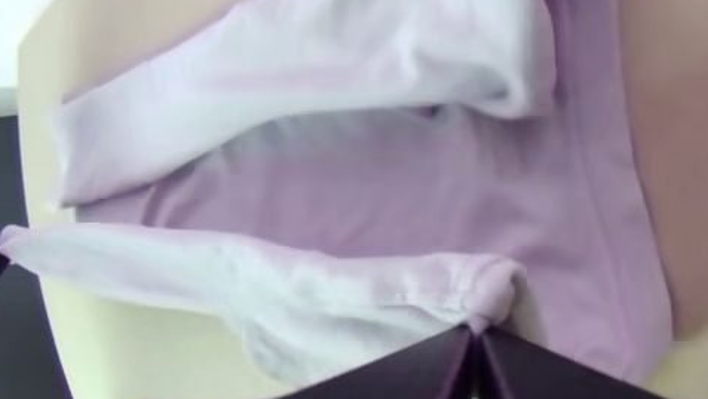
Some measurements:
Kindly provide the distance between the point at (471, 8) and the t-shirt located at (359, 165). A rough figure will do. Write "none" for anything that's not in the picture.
Just about 0.09 metres.
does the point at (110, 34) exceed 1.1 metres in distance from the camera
No
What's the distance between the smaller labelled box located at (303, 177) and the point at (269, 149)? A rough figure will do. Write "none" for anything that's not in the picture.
none
